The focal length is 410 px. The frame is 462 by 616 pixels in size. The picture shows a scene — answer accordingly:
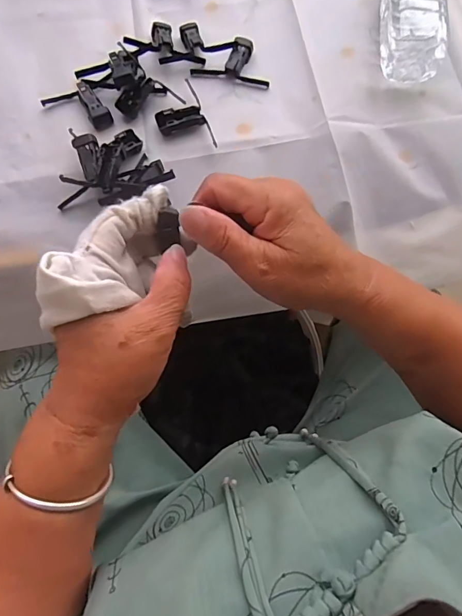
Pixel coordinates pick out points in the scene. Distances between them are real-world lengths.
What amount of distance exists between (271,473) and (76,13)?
1.678ft

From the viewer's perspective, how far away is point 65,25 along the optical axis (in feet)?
1.451

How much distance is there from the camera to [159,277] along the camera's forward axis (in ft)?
0.772

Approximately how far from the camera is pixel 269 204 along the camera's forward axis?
0.226m

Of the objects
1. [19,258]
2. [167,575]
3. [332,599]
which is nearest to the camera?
[332,599]

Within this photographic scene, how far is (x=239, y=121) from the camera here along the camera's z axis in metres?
0.416

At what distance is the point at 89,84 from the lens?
416 millimetres

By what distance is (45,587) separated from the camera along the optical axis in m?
0.230

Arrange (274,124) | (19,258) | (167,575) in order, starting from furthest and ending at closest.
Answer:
1. (274,124)
2. (19,258)
3. (167,575)

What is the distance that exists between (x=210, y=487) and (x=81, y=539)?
0.114m

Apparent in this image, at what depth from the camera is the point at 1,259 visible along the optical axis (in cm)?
37.2

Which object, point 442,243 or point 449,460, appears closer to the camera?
point 449,460

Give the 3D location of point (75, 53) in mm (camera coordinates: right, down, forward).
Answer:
(-164, -271, 435)

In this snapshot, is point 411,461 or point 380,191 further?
point 380,191

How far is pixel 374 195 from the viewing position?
0.388 m

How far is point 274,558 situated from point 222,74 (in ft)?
1.435

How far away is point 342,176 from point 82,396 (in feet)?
0.977

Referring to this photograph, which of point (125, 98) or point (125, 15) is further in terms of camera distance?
point (125, 15)

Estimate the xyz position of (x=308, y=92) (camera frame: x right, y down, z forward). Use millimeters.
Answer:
(80, -224, 415)

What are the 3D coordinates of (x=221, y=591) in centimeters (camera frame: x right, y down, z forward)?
(-0.4, 13.7, 20.7)

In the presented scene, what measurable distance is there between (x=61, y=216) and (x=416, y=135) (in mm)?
358

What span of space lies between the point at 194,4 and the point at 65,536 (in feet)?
1.721

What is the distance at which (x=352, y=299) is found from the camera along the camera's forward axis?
245mm
